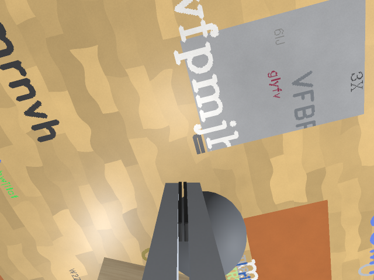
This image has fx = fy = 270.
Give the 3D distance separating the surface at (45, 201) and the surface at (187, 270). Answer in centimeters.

I get 13.9 centimeters.

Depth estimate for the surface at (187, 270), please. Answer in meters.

Around 0.191 meters.

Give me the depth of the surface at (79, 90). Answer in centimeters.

It's about 20.1 centimeters away.

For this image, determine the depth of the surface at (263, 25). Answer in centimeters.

Around 18.7 centimeters.

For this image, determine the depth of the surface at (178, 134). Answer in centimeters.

Somewhere near 21.8 centimeters.

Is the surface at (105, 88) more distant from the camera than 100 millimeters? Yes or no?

Yes.

